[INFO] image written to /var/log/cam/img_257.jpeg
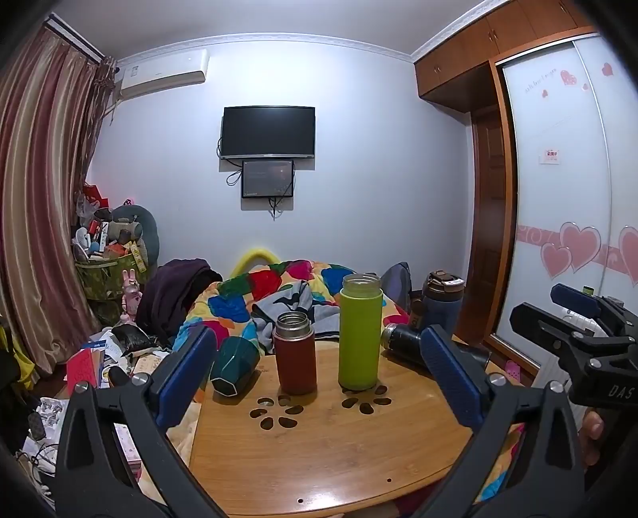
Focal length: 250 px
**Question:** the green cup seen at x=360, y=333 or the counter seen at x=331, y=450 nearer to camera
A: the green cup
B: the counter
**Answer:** B: the counter

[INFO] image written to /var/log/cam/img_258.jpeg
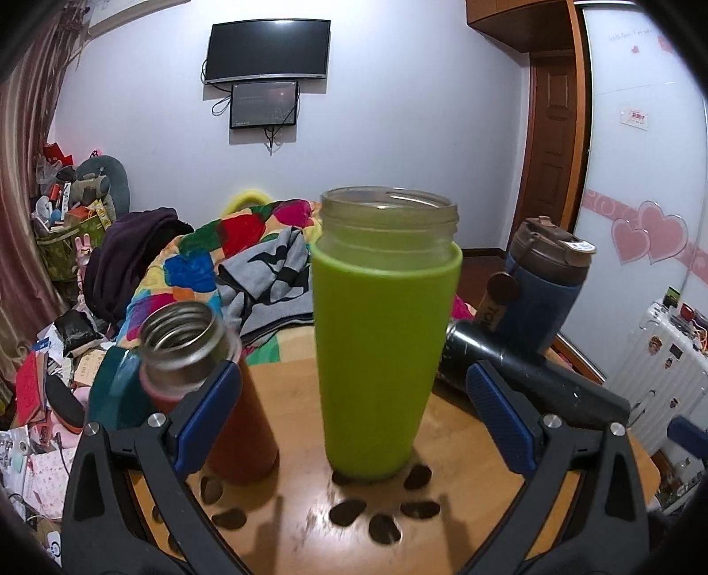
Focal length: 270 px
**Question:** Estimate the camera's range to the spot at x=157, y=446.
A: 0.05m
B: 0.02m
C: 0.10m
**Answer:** A: 0.05m

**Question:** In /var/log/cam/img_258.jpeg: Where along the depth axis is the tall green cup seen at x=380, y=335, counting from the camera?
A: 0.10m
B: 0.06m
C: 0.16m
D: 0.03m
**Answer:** A: 0.10m

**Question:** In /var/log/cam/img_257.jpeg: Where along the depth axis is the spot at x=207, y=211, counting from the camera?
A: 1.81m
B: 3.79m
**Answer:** A: 1.81m

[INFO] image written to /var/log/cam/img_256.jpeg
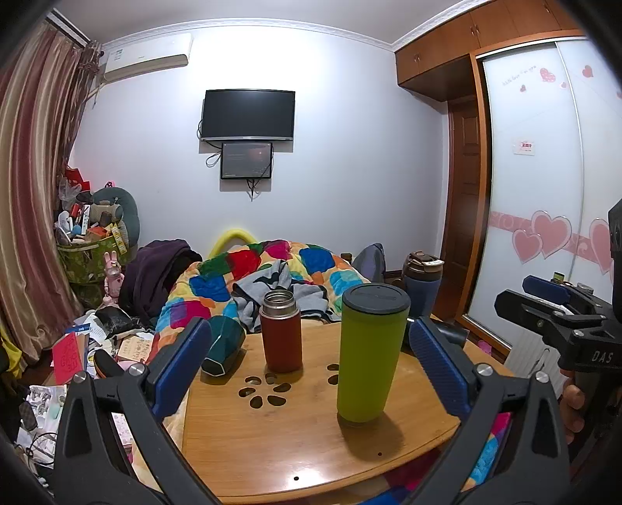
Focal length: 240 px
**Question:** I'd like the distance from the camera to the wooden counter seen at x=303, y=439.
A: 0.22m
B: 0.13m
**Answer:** A: 0.22m

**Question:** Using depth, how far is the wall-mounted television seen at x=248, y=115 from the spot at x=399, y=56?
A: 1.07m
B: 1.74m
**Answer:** B: 1.74m

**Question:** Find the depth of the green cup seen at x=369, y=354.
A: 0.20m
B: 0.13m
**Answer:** A: 0.20m

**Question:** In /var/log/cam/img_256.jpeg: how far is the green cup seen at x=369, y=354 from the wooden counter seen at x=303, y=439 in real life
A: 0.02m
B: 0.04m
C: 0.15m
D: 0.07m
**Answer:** C: 0.15m

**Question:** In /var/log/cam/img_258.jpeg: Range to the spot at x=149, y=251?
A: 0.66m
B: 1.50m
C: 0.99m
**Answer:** A: 0.66m

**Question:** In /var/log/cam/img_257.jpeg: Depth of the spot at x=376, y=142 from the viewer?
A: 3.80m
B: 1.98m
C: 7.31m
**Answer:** B: 1.98m

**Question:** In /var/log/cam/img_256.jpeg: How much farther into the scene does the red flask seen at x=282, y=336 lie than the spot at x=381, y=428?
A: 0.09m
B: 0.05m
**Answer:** A: 0.09m

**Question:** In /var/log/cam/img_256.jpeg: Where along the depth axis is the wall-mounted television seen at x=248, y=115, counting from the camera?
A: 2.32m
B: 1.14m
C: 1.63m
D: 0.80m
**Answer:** C: 1.63m

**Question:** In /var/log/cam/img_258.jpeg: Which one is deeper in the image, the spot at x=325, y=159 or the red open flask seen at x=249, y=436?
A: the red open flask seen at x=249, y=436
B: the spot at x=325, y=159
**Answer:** B: the spot at x=325, y=159

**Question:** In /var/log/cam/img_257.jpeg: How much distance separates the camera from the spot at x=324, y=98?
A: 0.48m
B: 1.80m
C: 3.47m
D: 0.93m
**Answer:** B: 1.80m

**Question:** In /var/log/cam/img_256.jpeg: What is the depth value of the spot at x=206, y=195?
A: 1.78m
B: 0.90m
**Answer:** A: 1.78m

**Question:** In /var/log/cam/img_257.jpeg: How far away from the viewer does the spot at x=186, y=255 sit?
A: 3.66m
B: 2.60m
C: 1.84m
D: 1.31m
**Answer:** C: 1.84m

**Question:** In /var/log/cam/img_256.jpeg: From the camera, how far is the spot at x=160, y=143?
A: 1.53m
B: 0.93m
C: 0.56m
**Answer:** A: 1.53m

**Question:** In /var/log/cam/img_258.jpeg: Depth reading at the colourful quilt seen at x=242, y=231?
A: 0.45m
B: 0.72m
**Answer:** B: 0.72m

